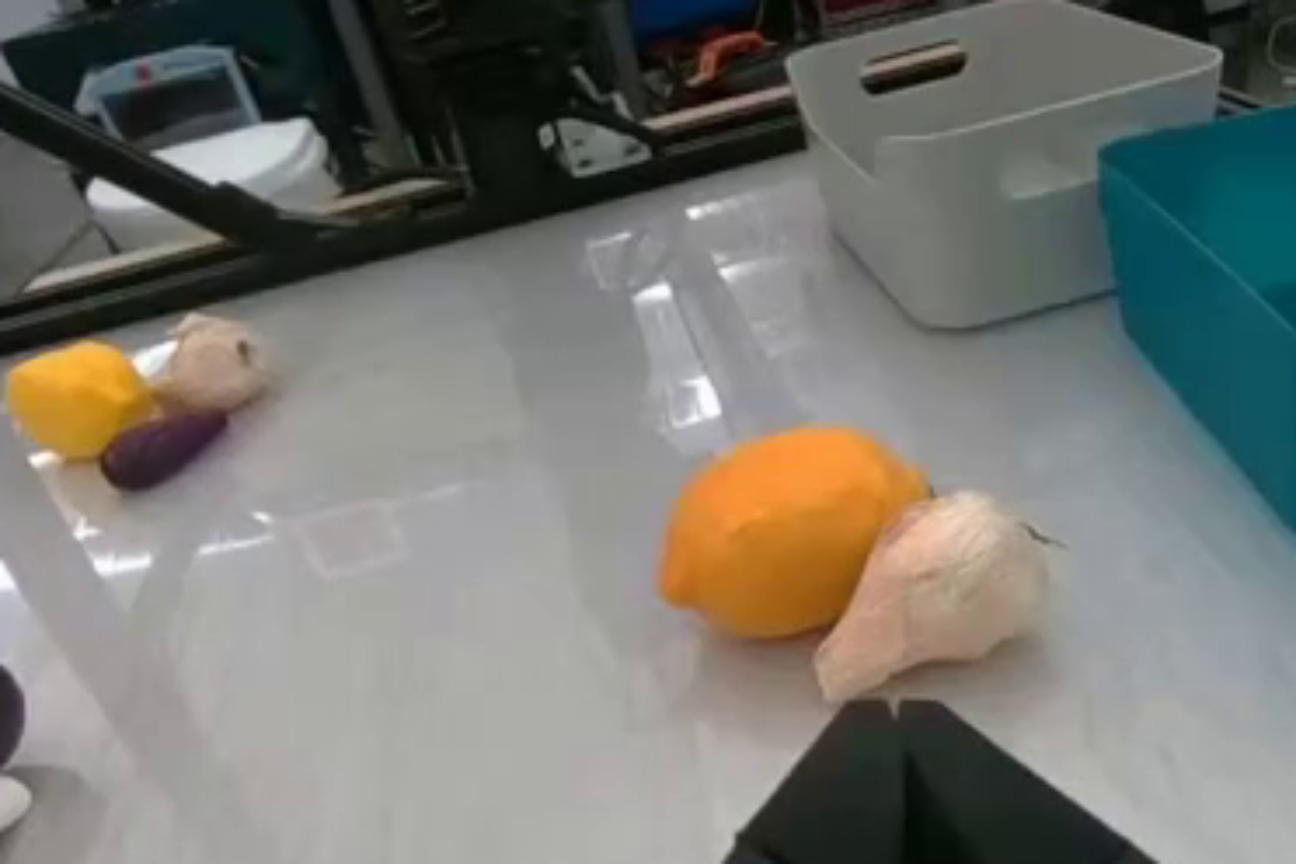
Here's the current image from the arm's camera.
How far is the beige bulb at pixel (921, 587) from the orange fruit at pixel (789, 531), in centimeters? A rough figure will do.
Approximately 4 cm.
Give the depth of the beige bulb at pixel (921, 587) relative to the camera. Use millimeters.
Approximately 278 mm.
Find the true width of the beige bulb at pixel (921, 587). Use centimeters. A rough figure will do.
Approximately 4 cm.
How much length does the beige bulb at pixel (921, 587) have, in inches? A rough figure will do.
Approximately 2 in.
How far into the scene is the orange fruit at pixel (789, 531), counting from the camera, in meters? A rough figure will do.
Approximately 0.30 m.
